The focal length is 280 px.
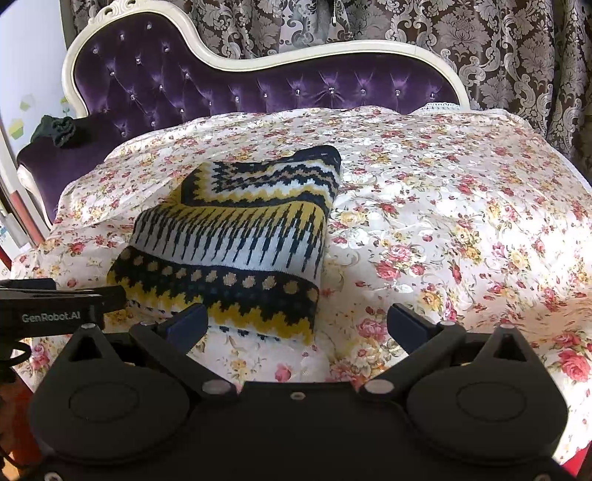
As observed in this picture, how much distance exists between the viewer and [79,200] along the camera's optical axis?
479 millimetres

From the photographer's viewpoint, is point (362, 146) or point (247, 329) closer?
point (247, 329)

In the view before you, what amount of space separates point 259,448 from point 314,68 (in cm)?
79.1

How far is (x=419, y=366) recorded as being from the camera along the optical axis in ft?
0.206

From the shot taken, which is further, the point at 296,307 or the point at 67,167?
the point at 67,167

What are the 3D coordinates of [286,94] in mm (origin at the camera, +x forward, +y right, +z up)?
(698, -37, 416)

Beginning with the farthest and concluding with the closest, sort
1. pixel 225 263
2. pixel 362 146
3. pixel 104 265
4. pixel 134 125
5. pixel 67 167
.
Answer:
1. pixel 134 125
2. pixel 67 167
3. pixel 362 146
4. pixel 104 265
5. pixel 225 263

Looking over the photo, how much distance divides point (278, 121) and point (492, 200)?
499 millimetres

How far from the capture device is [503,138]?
18.99 inches

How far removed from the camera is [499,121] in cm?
54.8

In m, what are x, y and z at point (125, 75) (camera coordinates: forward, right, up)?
(0.623, -0.548, 0.528)

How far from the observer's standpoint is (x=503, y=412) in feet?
0.125

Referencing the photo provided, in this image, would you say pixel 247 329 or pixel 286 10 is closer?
pixel 247 329

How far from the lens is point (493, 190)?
13.18 inches

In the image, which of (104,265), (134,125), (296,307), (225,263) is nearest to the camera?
(296,307)

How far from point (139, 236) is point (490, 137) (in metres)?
0.677

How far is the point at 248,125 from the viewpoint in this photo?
60.4 centimetres

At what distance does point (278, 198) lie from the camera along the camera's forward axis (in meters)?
0.289

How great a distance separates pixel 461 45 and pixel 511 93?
21.2 cm

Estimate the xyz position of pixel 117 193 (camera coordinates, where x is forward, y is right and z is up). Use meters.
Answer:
(0.461, -0.364, 0.100)

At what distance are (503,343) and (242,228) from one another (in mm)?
217

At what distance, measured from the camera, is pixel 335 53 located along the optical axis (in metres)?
0.620

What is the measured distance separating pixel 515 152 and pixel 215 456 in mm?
658
